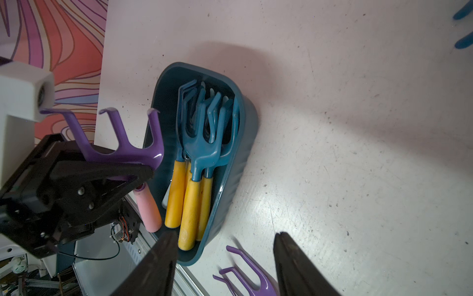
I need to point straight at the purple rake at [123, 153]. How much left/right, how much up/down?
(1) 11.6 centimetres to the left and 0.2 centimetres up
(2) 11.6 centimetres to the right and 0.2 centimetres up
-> 1
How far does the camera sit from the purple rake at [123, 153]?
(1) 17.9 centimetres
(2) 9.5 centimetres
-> 1
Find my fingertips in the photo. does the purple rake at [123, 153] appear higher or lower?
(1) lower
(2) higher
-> 2
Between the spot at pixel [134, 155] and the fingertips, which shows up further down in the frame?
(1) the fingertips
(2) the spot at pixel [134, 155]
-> 1
